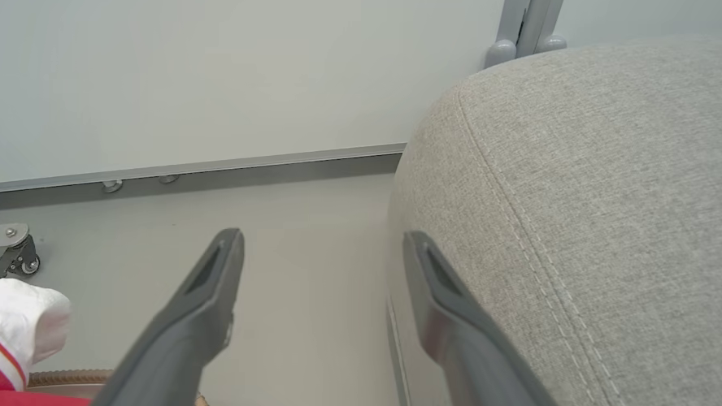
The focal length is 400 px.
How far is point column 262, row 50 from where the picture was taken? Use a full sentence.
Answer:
From the viewpoint of this photo, point column 262, row 50 is 526 mm away.
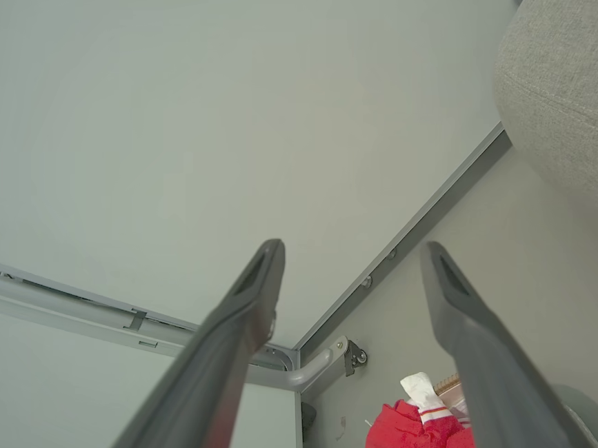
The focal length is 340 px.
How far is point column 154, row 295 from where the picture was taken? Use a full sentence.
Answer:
From the viewpoint of this photo, point column 154, row 295 is 820 mm away.
